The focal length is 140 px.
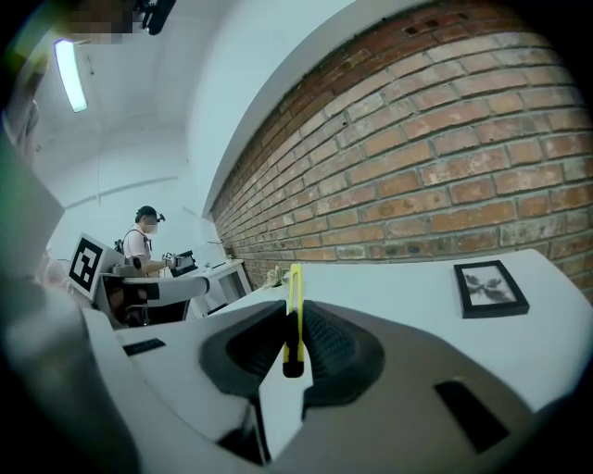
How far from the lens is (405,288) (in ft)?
0.784

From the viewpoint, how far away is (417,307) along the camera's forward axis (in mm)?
179

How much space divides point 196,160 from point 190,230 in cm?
95.3

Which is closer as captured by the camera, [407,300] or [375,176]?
[407,300]

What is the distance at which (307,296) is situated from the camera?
13.77 inches

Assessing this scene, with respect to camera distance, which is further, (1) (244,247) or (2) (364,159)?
(1) (244,247)

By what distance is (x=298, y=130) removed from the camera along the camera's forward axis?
45.7 centimetres

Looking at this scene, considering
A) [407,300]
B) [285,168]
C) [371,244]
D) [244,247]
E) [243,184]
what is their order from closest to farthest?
[407,300] < [371,244] < [285,168] < [243,184] < [244,247]

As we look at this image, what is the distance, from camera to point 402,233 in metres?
0.324

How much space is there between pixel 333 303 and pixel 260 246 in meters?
0.706

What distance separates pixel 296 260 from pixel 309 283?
26.1 cm

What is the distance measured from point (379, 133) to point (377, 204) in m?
0.191

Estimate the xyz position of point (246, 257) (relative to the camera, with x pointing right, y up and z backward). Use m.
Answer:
(-0.442, -0.196, -1.156)

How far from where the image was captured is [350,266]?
0.452 meters

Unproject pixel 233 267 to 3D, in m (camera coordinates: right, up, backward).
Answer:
(-0.575, -0.282, -1.153)

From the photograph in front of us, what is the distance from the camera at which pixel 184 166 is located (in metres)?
1.630

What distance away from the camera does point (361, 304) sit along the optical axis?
252 mm
